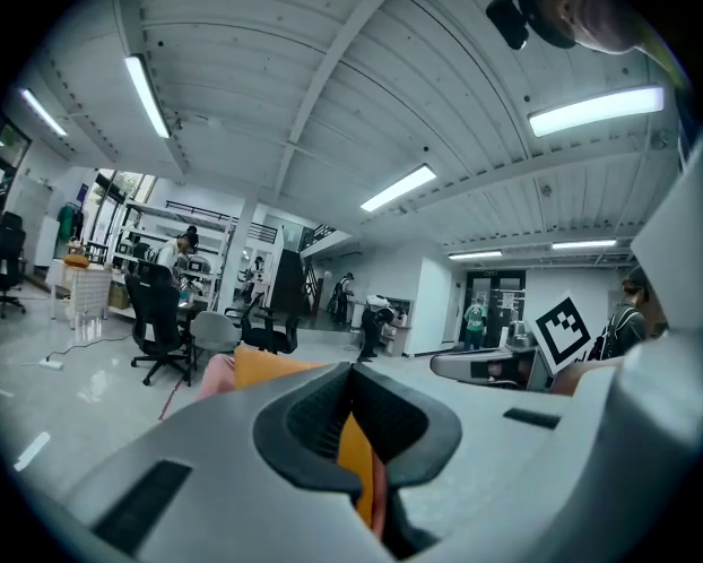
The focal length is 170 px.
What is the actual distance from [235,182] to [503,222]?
4960 mm

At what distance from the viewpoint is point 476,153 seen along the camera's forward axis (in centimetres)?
136.5

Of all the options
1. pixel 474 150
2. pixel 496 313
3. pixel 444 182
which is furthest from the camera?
pixel 496 313

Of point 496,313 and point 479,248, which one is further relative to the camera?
point 496,313

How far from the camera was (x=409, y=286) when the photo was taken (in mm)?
3940

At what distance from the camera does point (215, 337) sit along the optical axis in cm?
125.6

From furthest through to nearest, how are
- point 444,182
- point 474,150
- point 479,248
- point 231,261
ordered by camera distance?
1. point 479,248
2. point 231,261
3. point 444,182
4. point 474,150

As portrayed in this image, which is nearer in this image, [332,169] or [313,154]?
[313,154]

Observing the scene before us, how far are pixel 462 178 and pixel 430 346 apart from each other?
3856mm

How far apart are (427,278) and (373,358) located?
2.256m

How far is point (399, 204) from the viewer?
2.774 m

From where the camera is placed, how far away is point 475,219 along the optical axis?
263.0 cm

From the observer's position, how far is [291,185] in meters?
2.745

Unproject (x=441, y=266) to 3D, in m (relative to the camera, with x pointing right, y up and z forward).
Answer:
(2.390, 0.410, 4.221)

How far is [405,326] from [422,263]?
1484 millimetres

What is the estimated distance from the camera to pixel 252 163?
84.85 inches

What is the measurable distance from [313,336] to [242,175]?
343.6 cm

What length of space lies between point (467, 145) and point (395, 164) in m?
0.898

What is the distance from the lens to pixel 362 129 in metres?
1.468

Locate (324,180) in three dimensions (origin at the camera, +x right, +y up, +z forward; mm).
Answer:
(-427, 1630, 2495)

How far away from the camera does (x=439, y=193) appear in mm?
2158

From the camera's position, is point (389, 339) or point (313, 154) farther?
point (389, 339)

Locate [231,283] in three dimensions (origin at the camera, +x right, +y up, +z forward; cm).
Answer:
(-210.6, -2.7, 262.7)
